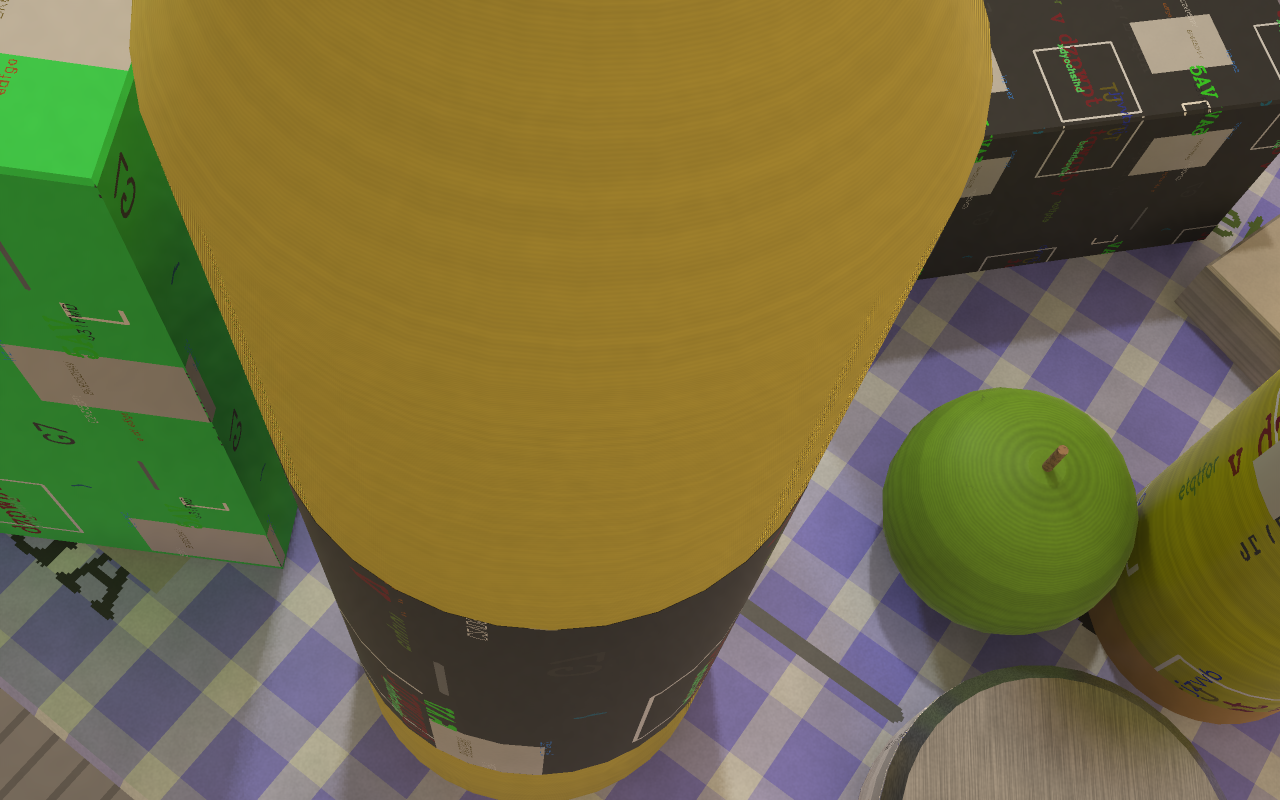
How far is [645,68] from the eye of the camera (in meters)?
0.102

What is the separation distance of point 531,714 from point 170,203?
0.352 ft

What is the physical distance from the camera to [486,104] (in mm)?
104

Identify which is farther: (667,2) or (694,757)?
(694,757)

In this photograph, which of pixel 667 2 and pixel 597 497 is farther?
pixel 597 497

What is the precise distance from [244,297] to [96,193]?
78mm

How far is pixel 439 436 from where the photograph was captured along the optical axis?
133 mm

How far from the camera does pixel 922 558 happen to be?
1.069 feet

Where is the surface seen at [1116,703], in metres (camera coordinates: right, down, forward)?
(0.112, 0.071, 0.316)

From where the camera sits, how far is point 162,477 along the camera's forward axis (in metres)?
0.296

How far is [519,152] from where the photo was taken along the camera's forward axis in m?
0.106

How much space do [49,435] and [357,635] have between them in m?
0.085

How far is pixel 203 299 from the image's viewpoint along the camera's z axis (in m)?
0.249

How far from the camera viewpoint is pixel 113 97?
7.79 inches

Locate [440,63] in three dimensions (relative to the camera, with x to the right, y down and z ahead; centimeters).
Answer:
(-1.5, -2.6, 10.3)

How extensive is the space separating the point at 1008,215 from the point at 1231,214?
3.74 inches

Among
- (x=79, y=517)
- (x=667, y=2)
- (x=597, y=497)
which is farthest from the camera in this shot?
(x=79, y=517)

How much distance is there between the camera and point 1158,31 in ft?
1.176

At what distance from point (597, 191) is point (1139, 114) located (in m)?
0.278

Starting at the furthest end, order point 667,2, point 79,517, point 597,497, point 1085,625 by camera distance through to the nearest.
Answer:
1. point 1085,625
2. point 79,517
3. point 597,497
4. point 667,2

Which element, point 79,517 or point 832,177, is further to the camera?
point 79,517

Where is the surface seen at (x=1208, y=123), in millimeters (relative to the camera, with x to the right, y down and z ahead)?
(149, -73, 354)

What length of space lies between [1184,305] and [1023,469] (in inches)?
4.85
